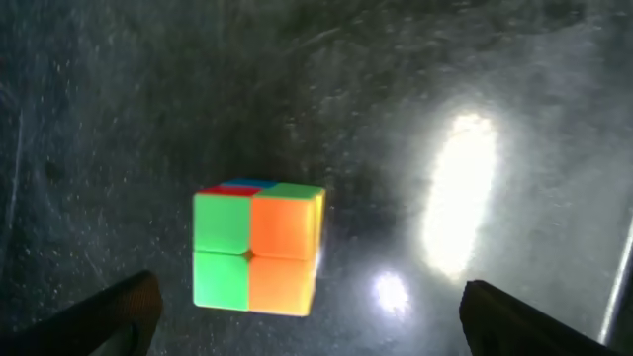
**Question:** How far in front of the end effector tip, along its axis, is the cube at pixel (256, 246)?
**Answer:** 1.1 inches

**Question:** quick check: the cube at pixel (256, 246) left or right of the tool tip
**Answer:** left

